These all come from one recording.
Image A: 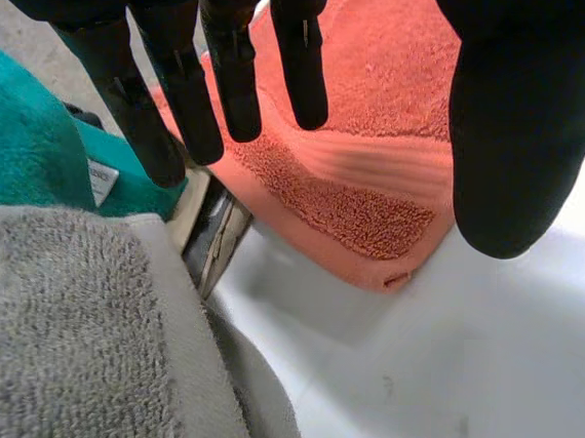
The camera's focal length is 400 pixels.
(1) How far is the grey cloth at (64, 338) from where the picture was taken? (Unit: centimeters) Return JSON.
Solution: {"answer_cm": 12.3}
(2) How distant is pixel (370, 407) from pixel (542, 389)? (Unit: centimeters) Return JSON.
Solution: {"answer_cm": 4.8}
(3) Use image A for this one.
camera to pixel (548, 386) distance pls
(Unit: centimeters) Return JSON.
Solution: {"answer_cm": 9.4}
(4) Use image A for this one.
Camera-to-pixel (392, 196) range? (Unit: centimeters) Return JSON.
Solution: {"answer_cm": 15.9}
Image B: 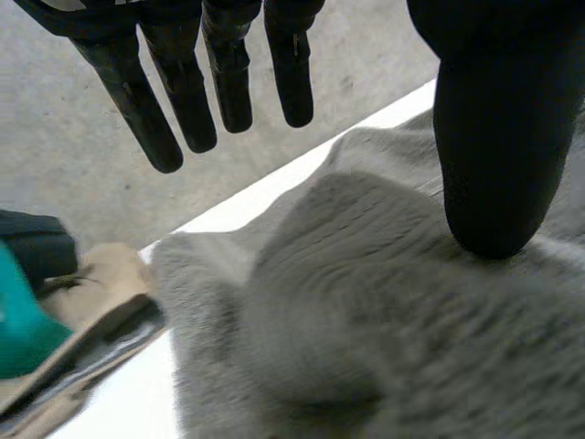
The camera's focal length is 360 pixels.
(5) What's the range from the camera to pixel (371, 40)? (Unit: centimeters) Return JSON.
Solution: {"answer_cm": 64.3}
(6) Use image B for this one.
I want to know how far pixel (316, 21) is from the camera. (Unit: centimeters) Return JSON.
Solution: {"answer_cm": 61.2}
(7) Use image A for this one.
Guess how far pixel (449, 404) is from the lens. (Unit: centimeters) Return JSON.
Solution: {"answer_cm": 10.6}
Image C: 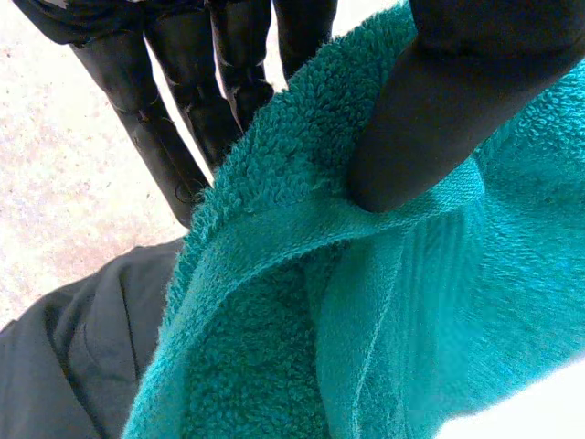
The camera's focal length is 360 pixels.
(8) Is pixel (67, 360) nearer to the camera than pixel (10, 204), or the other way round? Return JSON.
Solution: {"answer": "pixel (67, 360)"}
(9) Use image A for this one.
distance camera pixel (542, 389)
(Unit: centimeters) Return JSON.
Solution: {"answer_cm": 9.4}
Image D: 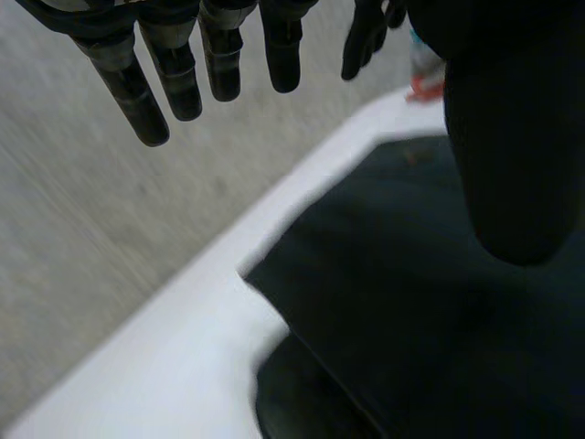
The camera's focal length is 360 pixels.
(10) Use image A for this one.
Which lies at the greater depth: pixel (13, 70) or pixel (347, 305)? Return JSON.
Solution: {"answer": "pixel (13, 70)"}
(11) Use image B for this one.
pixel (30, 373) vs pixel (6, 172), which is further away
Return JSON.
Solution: {"answer": "pixel (6, 172)"}
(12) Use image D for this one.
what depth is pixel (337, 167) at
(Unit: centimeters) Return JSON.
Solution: {"answer_cm": 59.2}
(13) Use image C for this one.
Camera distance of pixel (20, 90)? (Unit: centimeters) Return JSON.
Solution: {"answer_cm": 52.9}
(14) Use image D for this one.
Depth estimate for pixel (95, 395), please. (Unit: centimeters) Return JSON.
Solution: {"answer_cm": 41.7}
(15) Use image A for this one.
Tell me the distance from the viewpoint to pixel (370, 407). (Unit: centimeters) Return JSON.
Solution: {"answer_cm": 12.0}
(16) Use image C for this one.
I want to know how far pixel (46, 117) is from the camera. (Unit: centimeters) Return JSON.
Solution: {"answer_cm": 55.0}
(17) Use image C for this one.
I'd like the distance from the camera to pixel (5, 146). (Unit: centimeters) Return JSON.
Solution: {"answer_cm": 53.7}
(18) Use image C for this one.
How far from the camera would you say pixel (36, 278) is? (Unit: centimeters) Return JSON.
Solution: {"answer_cm": 59.6}
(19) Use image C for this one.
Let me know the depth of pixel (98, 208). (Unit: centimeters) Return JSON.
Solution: {"answer_cm": 61.0}
